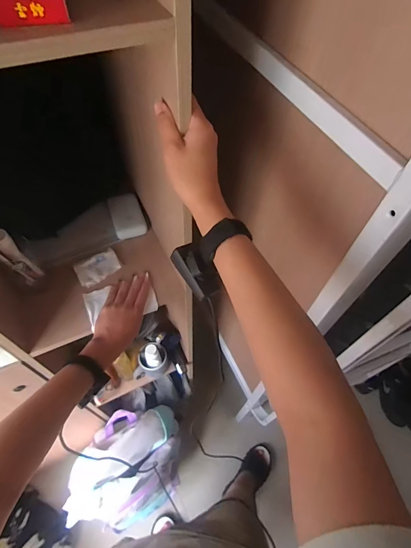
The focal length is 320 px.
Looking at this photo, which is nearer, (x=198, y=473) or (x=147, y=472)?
(x=147, y=472)

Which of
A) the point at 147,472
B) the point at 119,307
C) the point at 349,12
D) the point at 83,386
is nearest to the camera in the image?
the point at 349,12

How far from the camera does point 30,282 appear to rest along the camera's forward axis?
0.651m

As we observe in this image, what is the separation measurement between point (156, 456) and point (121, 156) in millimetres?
934

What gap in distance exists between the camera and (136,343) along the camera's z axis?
106.3 centimetres

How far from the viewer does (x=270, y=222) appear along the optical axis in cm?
61.9

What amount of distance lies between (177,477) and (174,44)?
155.0 cm

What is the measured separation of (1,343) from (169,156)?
0.428m

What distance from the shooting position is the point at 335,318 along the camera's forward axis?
555mm

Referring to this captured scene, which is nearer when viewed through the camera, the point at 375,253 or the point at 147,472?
the point at 375,253

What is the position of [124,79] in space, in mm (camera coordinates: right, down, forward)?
(-172, -411, 681)

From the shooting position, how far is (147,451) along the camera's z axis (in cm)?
103.8

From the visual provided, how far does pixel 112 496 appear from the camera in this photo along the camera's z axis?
1013 millimetres

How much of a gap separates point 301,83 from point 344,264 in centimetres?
23.4

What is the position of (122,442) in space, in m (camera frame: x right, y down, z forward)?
(-0.253, 0.514, 0.979)

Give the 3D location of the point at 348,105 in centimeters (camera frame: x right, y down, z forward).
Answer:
(15.6, -18.4, 35.1)

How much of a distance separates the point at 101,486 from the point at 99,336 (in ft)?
2.217

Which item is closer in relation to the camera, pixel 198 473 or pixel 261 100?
pixel 261 100

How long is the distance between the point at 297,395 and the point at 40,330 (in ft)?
1.760

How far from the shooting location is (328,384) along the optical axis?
0.853ft

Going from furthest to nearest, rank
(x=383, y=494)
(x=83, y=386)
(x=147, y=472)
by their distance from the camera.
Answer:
1. (x=147, y=472)
2. (x=83, y=386)
3. (x=383, y=494)

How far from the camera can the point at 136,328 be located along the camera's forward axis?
2.080 ft

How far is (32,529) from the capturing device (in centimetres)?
124.8
